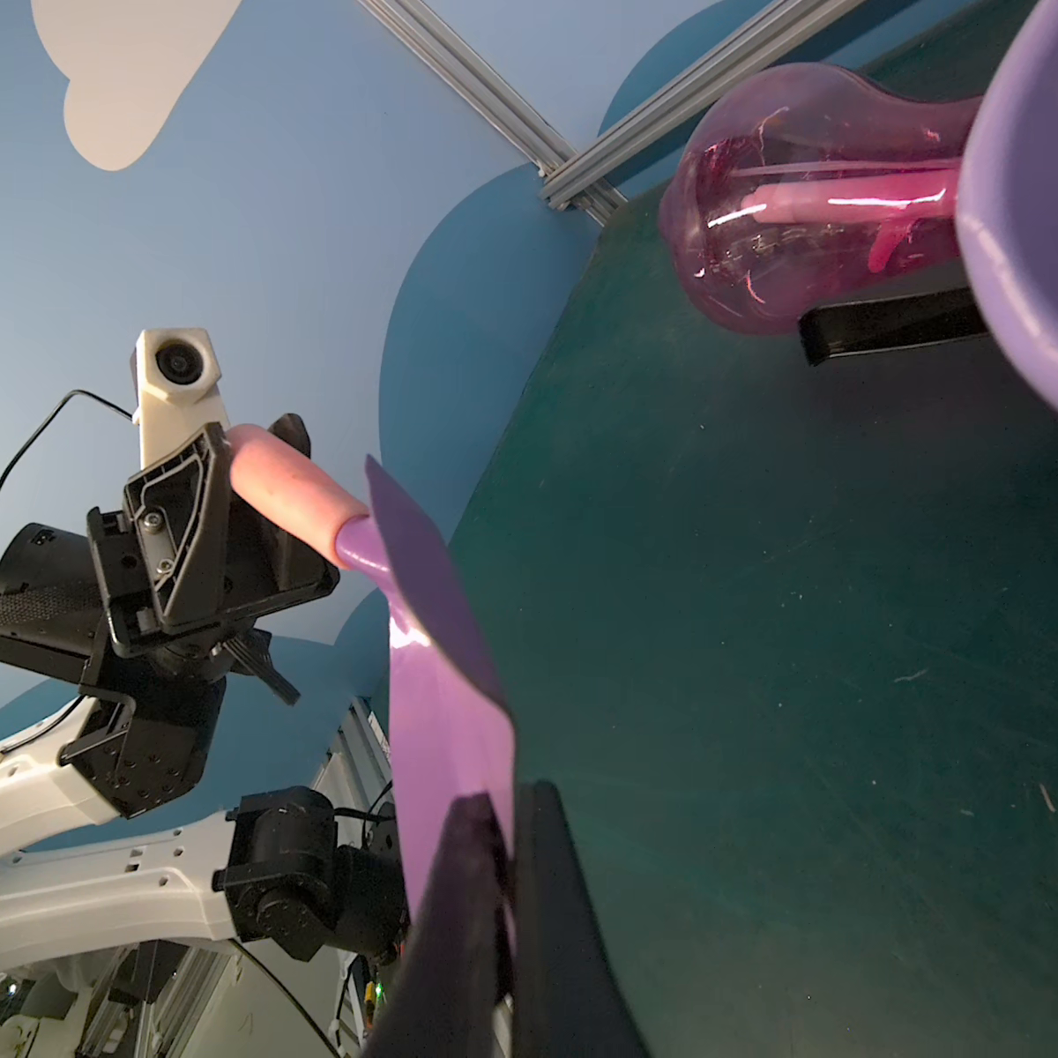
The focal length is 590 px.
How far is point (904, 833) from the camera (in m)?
0.239
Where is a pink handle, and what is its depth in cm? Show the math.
Position in the image: (280, 479)
Opposite edges: (272, 521), (312, 463)
Size in pixels = sqrt((312 - 272)^2 + (521 - 463)^2) = 70 px
Physical size: about 2.8 cm
Distance from the camera = focal length * physical size / size in pixels = 590 * 2.8 / 70 = 23.6 cm
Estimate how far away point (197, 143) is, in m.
0.623
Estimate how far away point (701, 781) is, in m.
0.322
